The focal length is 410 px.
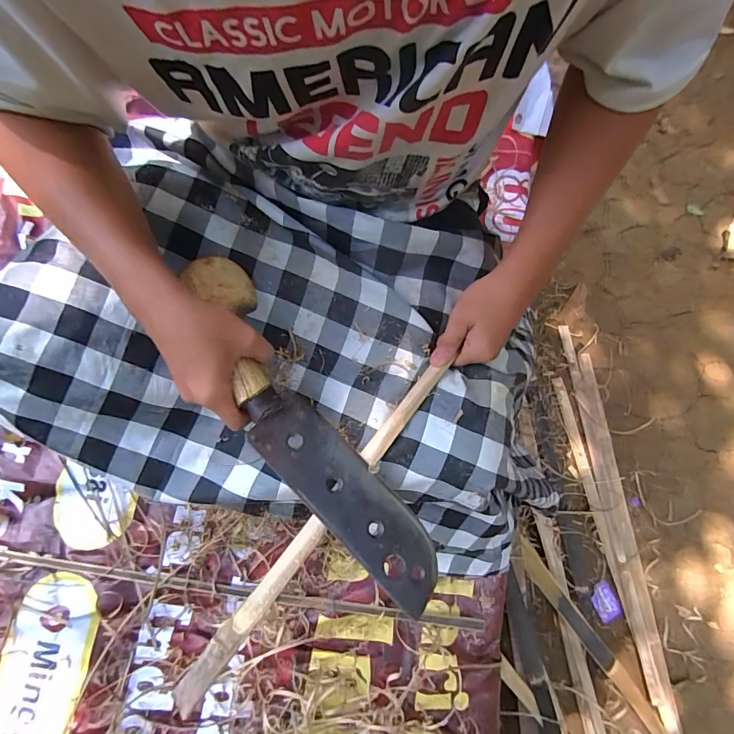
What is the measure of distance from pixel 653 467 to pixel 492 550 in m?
0.785

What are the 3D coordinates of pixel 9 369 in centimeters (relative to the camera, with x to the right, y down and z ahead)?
(-30.9, 0.2, 35.6)

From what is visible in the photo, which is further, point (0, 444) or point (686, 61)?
point (0, 444)

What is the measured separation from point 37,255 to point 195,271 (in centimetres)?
14.6

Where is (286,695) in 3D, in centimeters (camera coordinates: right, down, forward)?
(-9.9, 40.4, 50.6)

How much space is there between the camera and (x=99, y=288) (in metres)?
0.385

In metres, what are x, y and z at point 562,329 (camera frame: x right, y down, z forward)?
(0.542, -0.103, 1.140)

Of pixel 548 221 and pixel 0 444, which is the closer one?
pixel 548 221

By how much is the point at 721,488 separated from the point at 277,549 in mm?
1186

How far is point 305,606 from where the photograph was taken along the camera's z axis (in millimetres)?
530

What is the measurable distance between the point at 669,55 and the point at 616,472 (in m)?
0.988

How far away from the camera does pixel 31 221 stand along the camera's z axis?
1.920 feet

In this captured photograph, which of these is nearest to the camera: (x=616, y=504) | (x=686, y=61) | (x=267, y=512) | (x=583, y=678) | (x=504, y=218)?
(x=686, y=61)

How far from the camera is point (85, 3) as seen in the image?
222mm

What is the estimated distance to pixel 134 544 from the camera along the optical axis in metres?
0.519

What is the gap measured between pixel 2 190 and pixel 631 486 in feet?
4.609

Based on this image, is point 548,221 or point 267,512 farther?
point 267,512

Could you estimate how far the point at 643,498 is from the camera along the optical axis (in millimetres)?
1041

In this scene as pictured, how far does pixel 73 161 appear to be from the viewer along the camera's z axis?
313 millimetres

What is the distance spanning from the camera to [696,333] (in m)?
1.194

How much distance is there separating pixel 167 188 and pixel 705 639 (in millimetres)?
1416

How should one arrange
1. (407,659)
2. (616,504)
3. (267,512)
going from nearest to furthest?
(267,512), (407,659), (616,504)

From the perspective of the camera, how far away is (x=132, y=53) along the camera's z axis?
10.15 inches
